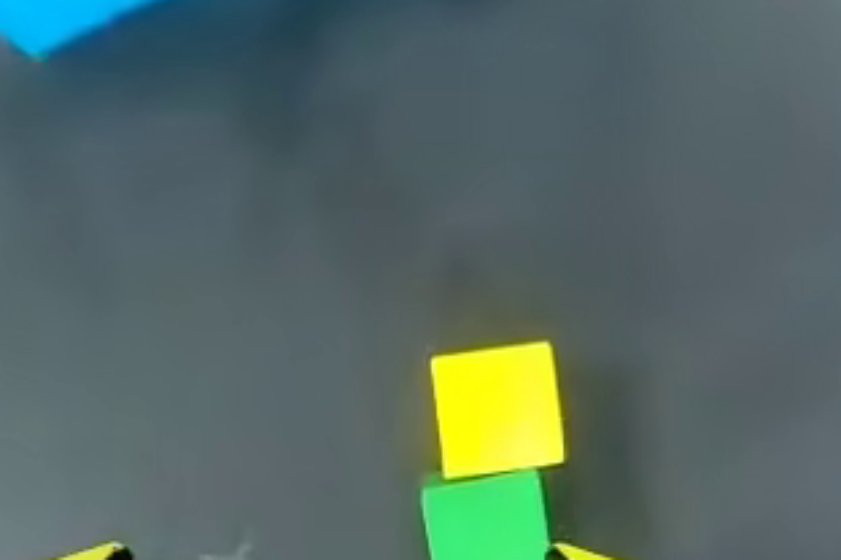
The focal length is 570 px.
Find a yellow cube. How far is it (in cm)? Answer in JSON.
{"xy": [494, 410], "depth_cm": 12.9}
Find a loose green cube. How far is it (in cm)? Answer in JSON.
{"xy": [486, 531], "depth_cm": 12.7}
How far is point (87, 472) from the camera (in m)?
0.177
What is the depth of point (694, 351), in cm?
14.6
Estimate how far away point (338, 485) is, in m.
0.162
